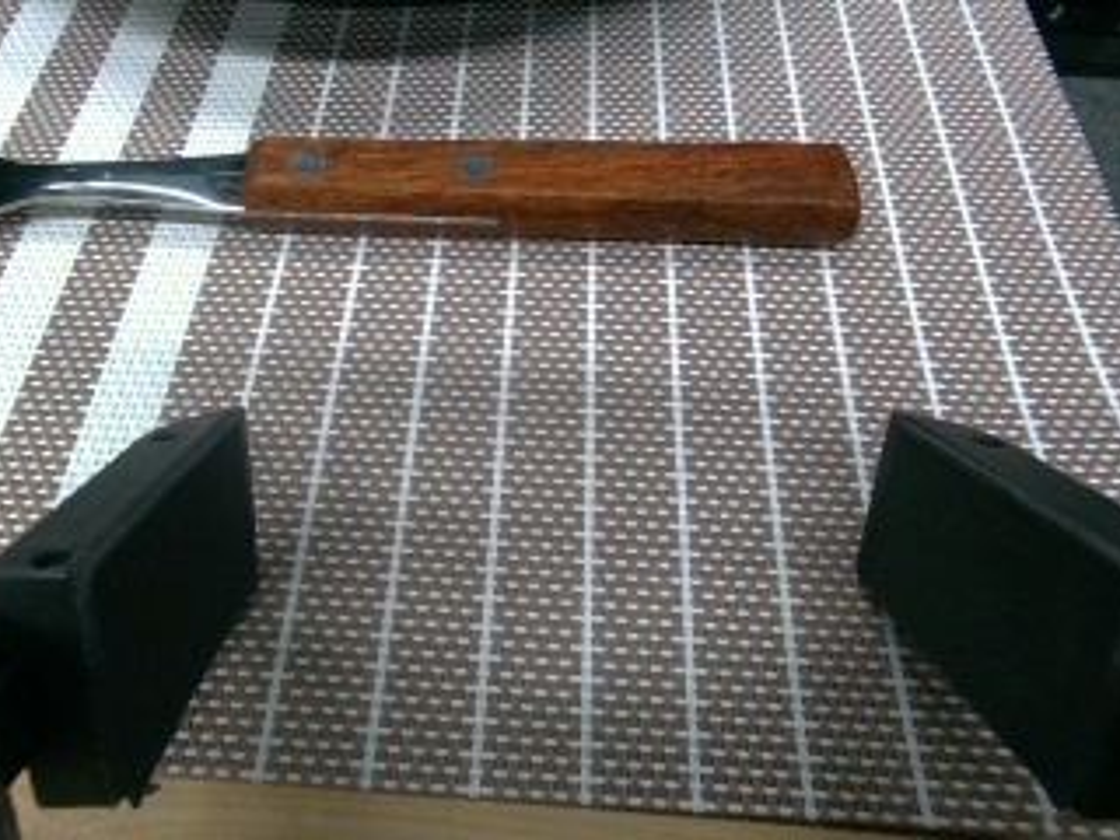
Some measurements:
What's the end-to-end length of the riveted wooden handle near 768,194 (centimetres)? 9.6
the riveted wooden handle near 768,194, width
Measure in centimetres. 1.5
